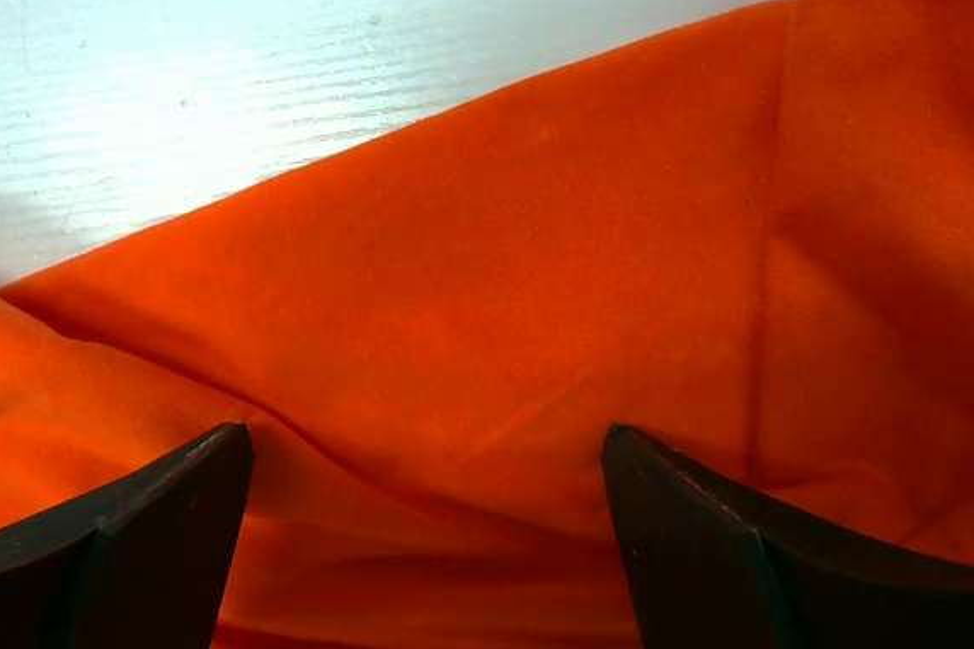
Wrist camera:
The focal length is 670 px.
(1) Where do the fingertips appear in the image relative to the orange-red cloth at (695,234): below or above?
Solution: below
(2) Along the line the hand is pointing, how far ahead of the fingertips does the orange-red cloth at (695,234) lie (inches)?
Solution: 1.1 inches
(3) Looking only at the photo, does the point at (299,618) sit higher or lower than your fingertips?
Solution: lower
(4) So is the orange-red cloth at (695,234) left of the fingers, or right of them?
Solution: right
